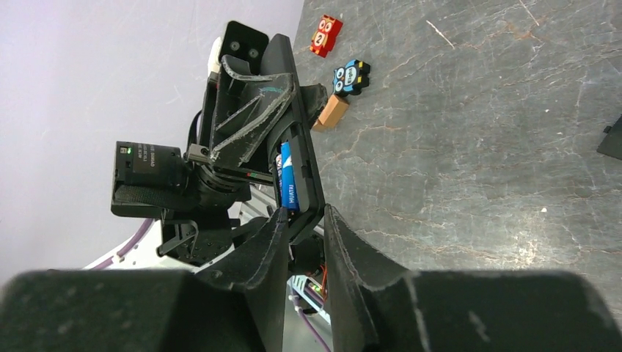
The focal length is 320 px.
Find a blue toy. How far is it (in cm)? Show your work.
Position in the image: (353, 77)
Endpoints: (349, 95), (353, 60)
Apparent size = sqrt((353 - 349)^2 + (95 - 60)^2) = 35 px
Real size ≈ 5.7 cm
Depth = focal length * real size / apparent size = 320 * 5.7 / 35 = 52.1 cm
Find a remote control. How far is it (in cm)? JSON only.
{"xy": [311, 177], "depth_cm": 15.3}
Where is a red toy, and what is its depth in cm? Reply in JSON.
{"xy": [326, 34], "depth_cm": 57.7}
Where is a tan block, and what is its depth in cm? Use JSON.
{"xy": [333, 111], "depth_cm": 52.8}
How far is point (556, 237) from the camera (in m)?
0.29
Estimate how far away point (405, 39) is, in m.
0.46
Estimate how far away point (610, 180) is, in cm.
26.3
